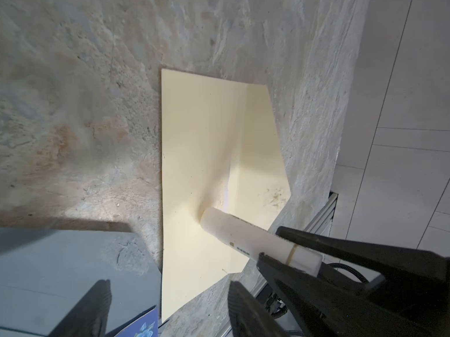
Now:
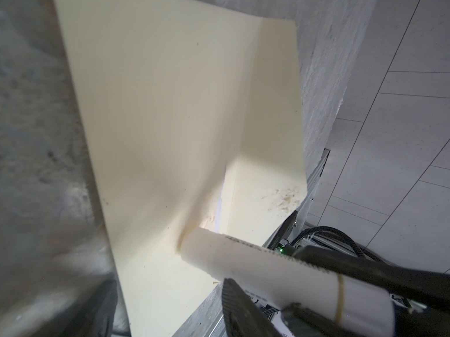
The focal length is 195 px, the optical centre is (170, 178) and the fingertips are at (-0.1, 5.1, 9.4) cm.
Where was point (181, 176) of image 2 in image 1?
[200, 160]
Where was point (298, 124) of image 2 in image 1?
[274, 143]
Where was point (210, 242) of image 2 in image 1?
[220, 216]
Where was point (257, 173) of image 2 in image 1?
[252, 176]
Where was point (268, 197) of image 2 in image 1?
[262, 195]
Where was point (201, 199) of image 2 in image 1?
[213, 182]
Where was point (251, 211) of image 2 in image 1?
[250, 207]
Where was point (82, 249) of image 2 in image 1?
[148, 181]
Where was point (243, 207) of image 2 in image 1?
[244, 204]
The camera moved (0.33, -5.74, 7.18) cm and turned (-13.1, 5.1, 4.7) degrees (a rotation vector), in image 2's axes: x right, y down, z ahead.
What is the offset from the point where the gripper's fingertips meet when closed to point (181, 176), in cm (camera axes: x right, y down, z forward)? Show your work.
In image 1: (200, 160)
Lens distortion: small
Corrected for the turn = (200, 160) rotated by (13.1, -5.1, -4.7) degrees = (180, 112)
Shift in y = 112 - 176 = -64 px
Pixels from centre = 112 - 178 = -66 px
Depth = (focal length * move down - pixels from centre * move ahead) / shift = (195 * (-5.74) - (-66) * 7.18) / (-64) = (-1119.3 - (-473.88)) / (-64) = -645.42 / (-64) = 10.1 cm
Right of the camera = (x - centre x) * depth / focal length = (181 - 170) * 10.1 / 195 = 0.6 cm
Down from the camera = (y - centre y) * depth / focal length = (176 - 178) * 10.1 / 195 = -0.1 cm
From the fingertips = (right, down, depth) - fingertips = (0.6, -0.1, 10.1) - (-0.1, 5.1, 9.4) = (0.7, -5.2, 0.7) cm
Is that point where the fingertips would close? no
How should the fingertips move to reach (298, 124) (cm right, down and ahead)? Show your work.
In image 1: (274, 143)
Lens distortion: small
Corrected for the turn = (274, 143) rotated by (13.1, -5.1, -4.7) degrees = (254, 89)
Shift in x = 254 - 298 = -44 px
Pixels from centre = 254 - 170 = 84 px
Depth = (focal length * move right - pixels from centre * move ahead) / shift = (195 * 0.33 - 84 * 7.18) / (-44) = (64.35 - 603.12) / (-44) = -538.77 / (-44) = 12.2 cm
Right of the camera ~ 8.0 cm
Down from the camera ~ -3.2 cm
From the fingertips = (right, down, depth) - fingertips = (8.0, -3.2, 12.2) - (-0.1, 5.1, 9.4) = (8.1, -8.3, 2.8) cm
Is that point where the fingertips would close? no
